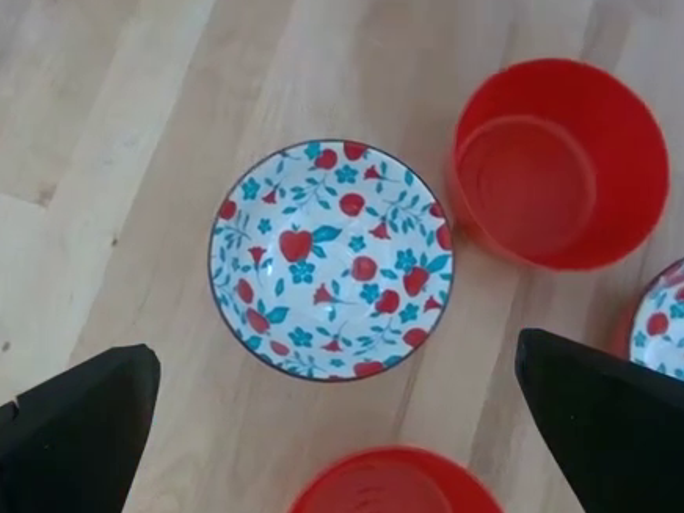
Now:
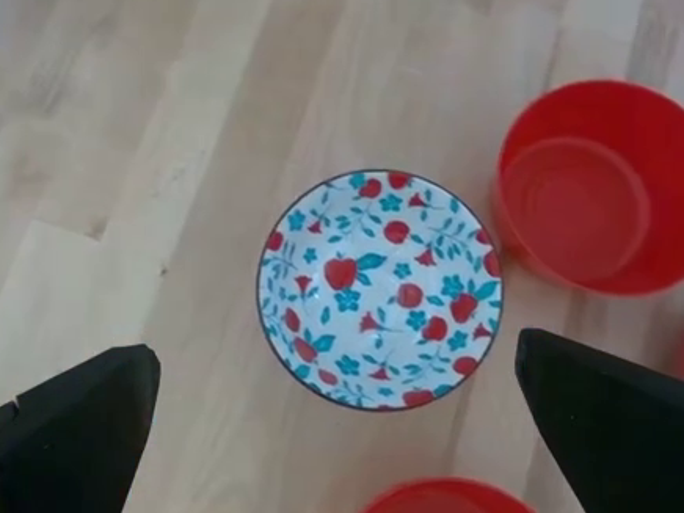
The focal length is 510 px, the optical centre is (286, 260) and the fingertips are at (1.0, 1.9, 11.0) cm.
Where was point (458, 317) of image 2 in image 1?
[410, 290]
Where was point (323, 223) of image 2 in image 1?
[279, 193]
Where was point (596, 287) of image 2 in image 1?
[544, 263]
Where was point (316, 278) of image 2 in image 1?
[270, 249]
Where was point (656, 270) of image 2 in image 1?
[600, 247]
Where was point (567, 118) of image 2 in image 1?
[522, 95]
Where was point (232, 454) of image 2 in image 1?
[185, 424]
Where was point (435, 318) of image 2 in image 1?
[387, 291]
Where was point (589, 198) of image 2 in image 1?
[540, 176]
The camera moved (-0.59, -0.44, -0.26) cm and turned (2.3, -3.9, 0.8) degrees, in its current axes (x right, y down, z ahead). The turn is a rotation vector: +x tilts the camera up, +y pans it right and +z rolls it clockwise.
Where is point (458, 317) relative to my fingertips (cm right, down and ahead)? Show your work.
Same point in image 1: (410, 290)
Lens distortion: small
Without the rotation = (410, 290) rotated by (-2.3, 3.9, -0.8) degrees = (448, 309)
Shift in x = 448 - 458 = -10 px
Pixels from centre = 448 - 286 = 162 px
Depth = (focal length * move right - pixels from centre * move ahead) / shift = (510 * (-0.59) - 162 * (-0.26)) / (-10) = (-300.9 - (-42.12)) / (-10) = -258.78 / (-10) = 25.9 cm
Right of the camera = (x - centre x) * depth / focal length = (458 - 286) * 25.9 / 510 = 8.7 cm
Down from the camera = (y - centre y) * depth / focal length = (317 - 260) * 25.9 / 510 = 2.9 cm
Offset = (right, down, depth) - fingertips = (8.7, 2.9, 25.9) - (1.0, 1.9, 11.0) = (7.7, 1.0, 14.9) cm
Would closing now pinch that exact spot? no
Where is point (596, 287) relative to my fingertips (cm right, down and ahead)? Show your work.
Same point in image 1: (544, 263)
Lens distortion: small
Without the rotation = (544, 263) rotated by (-2.3, 3.9, -0.8) degrees = (590, 280)
Shift in y = 280 - 287 = -7 px, too small to triangulate
Depth by eye ≈ 28.3 cm
Right of the camera ≈ 17.4 cm
Down from the camera ≈ 1.5 cm
Offset = (right, down, depth) - fingertips = (17.4, 1.5, 28.3) - (1.0, 1.9, 11.0) = (16.4, -0.4, 17.3) cm
Would closing now pinch that exact spot? no
